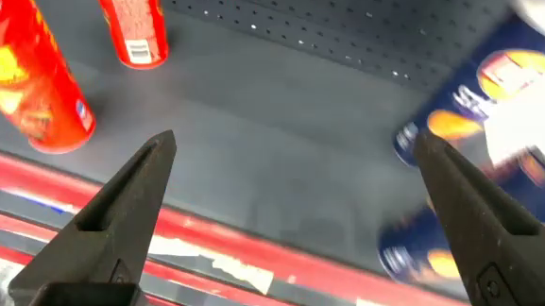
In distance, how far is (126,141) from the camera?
33.4 cm

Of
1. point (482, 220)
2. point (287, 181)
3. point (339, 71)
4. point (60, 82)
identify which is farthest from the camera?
point (339, 71)

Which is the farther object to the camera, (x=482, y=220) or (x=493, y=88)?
(x=493, y=88)

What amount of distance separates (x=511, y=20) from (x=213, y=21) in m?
0.364

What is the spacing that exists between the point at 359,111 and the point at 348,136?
49 millimetres

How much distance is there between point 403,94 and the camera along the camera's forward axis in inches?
18.18

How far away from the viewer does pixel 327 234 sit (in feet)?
1.058

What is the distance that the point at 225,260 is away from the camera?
0.315 metres

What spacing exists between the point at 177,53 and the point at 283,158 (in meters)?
0.208

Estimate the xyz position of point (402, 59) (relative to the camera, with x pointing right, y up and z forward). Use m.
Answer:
(0.187, 0.133, 0.443)

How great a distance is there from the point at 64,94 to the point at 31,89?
0.032 m

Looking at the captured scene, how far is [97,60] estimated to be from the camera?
1.328 feet

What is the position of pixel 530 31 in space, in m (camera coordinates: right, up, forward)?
(0.183, 0.086, 0.220)

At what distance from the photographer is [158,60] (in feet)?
1.285

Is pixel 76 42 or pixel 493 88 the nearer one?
pixel 493 88

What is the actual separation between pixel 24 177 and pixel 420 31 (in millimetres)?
497

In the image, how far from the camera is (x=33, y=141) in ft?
0.965

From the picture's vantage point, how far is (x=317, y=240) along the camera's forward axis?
317mm

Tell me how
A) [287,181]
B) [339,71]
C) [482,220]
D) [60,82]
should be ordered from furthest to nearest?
[339,71] > [287,181] > [60,82] > [482,220]

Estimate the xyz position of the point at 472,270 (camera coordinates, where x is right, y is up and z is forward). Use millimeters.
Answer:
(57, -33, 88)

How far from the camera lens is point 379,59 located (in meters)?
0.449

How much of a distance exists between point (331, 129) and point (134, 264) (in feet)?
1.111
